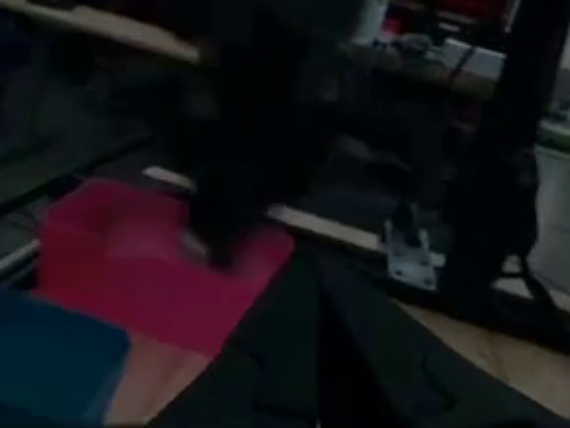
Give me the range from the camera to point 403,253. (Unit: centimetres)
Estimated at 73.5 cm.
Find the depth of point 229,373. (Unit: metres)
About 0.067 m.
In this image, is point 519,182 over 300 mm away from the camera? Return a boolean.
true
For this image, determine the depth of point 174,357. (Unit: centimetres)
I'd say 46.3 cm.
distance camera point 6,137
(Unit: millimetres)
The camera is 3050 mm from point 6,137.
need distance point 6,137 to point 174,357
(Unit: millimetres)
Looks like 2927 mm.
